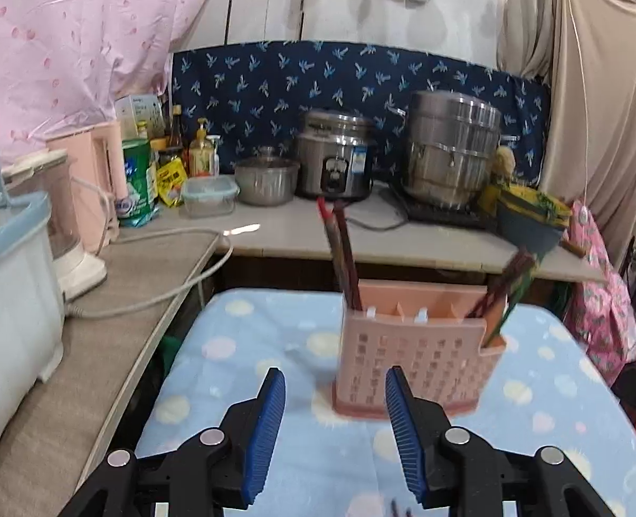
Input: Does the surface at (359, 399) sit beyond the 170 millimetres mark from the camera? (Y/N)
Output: Y
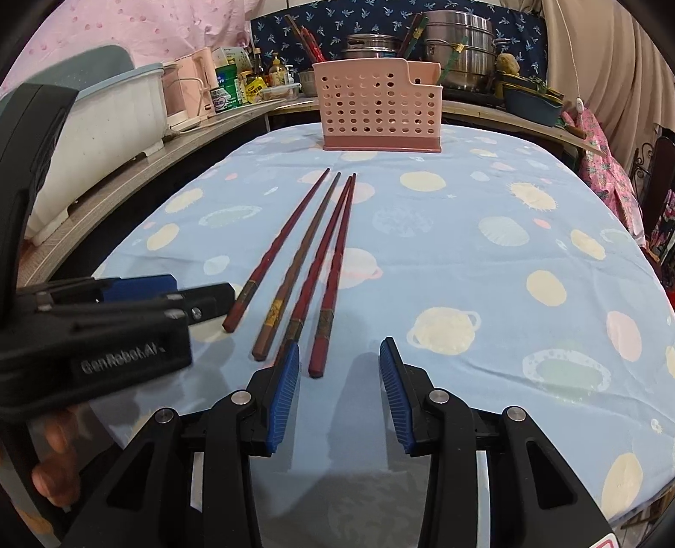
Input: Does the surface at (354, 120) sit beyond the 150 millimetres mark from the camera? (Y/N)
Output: Y
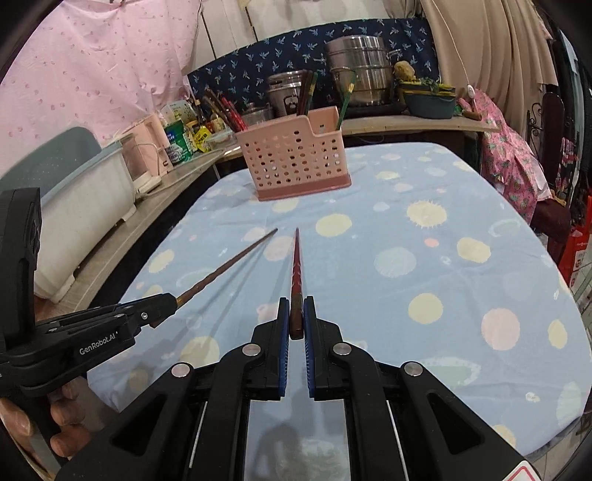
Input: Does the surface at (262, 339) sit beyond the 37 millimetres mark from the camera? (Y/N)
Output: Y
